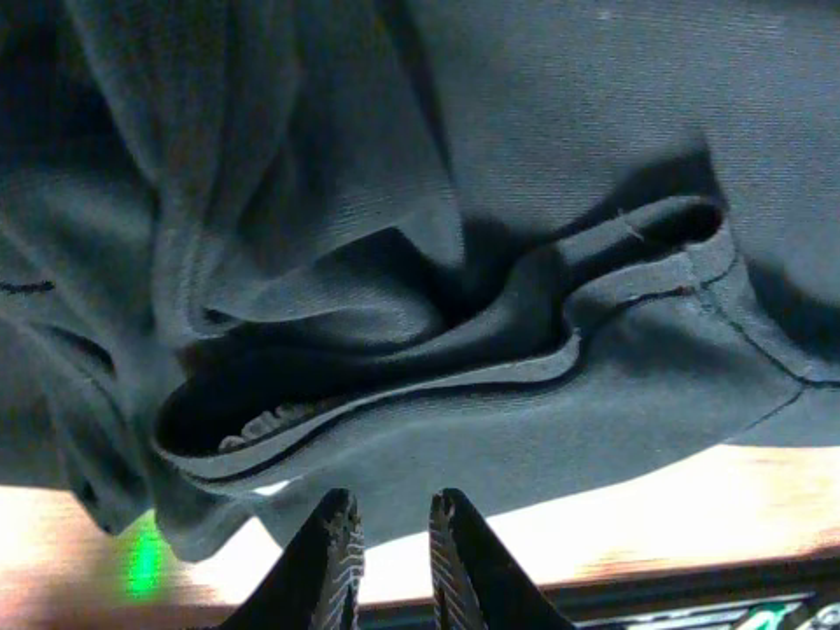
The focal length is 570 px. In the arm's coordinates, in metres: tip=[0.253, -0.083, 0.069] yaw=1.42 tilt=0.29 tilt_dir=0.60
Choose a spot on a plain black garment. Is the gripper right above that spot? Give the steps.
Plain black garment: at (515, 242)
Where the gripper would land: (353, 338)
Offset right in the picture: about 0.044 m
Offset up in the picture: about 0.012 m
Picture right, in the arm's axes = (cos(yaw), sin(yaw)) = (cos(1.42), sin(1.42)) = (0.150, 0.989)
Picture up, in the arm's axes = (-sin(yaw), cos(yaw)) = (-0.989, 0.150)
Move = offset right * picture right + offset up * picture up = 0.044 * (0.150, 0.989) + 0.012 * (-0.989, 0.150) = (-0.005, 0.045) m
Target = tip + move = (0.253, -0.083) + (-0.005, 0.045) = (0.248, -0.038) m
Length of the move = sqrt((-0.005)^2 + 0.045^2) = 0.045 m
Lined up (within 0.02 m)? 0.045 >= 0.02, so no
